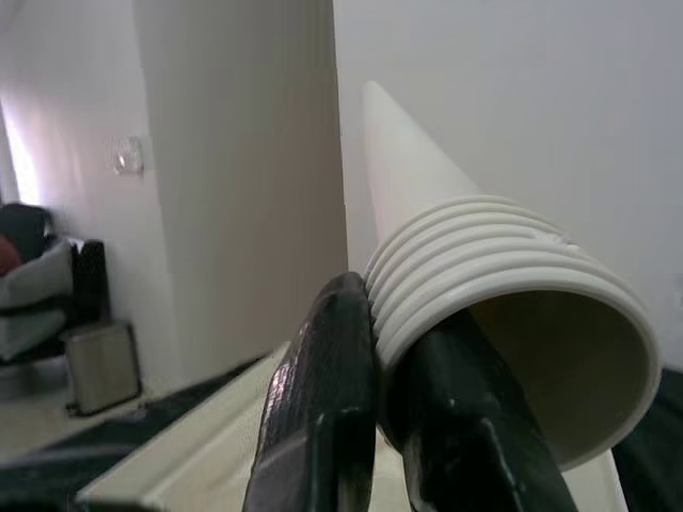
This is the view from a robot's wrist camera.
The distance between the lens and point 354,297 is 7 cm.
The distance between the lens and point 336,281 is 8 cm.
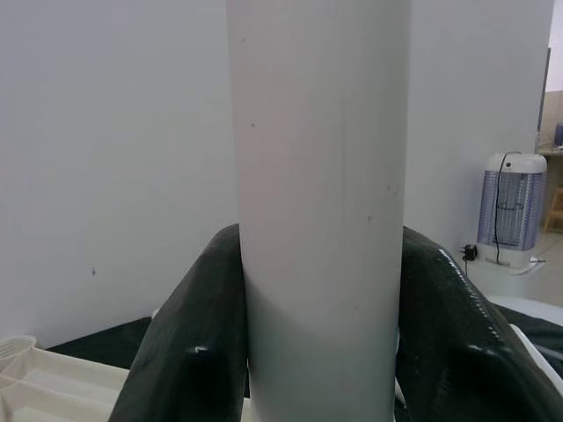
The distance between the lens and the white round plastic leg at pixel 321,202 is 6 cm.
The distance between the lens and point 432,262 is 7 cm.
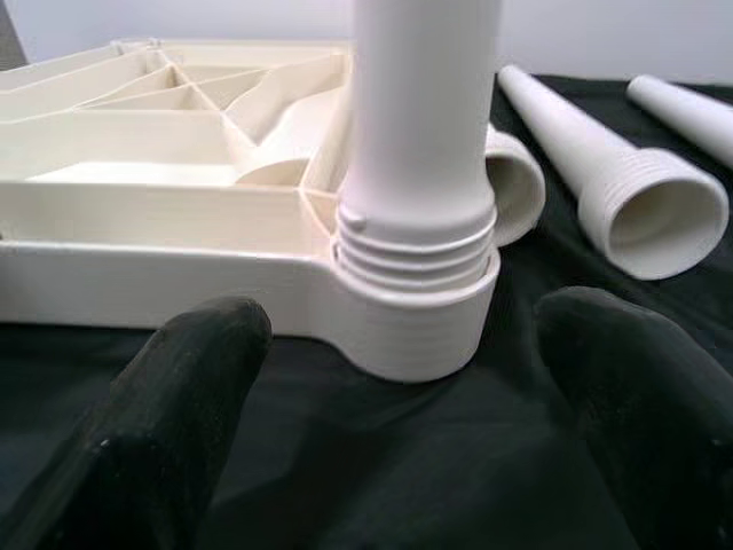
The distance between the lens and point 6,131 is 29 cm.
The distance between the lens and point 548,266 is 21 cm.
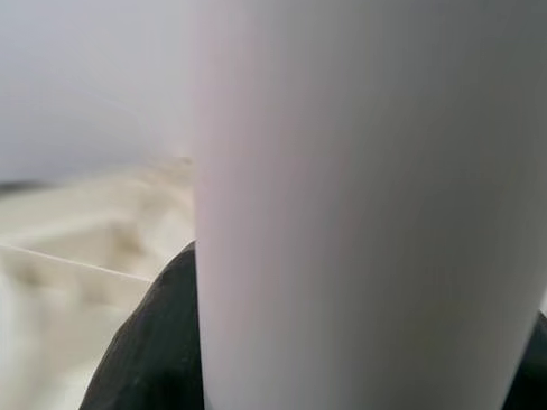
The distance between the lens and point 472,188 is 5 cm.
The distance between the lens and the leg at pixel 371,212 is 5 cm.
